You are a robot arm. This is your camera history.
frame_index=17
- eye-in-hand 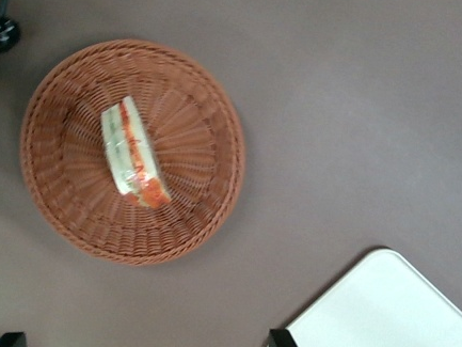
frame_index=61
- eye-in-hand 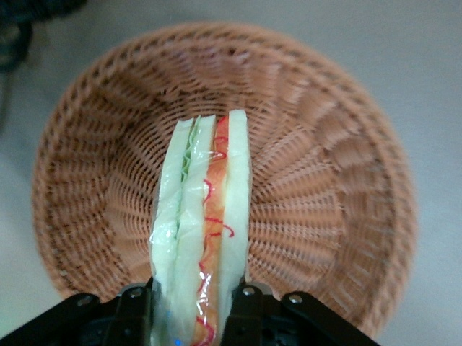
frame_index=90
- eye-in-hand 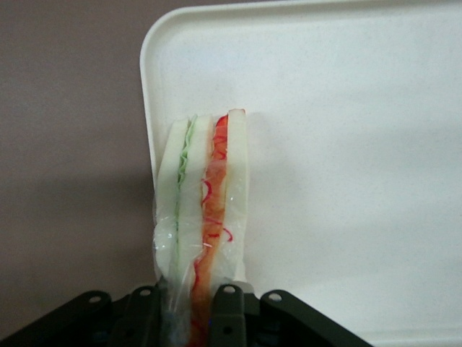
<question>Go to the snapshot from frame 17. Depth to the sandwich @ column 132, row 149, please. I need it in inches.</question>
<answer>Estimated at 19 inches.</answer>
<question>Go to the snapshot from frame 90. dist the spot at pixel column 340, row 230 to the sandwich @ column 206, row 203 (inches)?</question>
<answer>Around 5 inches, point to point.</answer>
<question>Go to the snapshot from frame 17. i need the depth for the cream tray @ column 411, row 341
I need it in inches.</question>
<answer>I'd say 25 inches.</answer>
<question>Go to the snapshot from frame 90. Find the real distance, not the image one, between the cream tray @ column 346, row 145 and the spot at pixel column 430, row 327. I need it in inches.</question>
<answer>Estimated: 7 inches.</answer>
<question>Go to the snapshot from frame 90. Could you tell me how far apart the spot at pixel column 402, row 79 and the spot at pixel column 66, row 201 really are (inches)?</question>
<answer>Roughly 10 inches.</answer>
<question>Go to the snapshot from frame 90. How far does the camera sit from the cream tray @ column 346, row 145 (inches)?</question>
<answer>It's 8 inches away.</answer>
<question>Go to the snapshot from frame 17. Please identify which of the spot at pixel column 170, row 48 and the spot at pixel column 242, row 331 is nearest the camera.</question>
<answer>Closer: the spot at pixel column 170, row 48</answer>
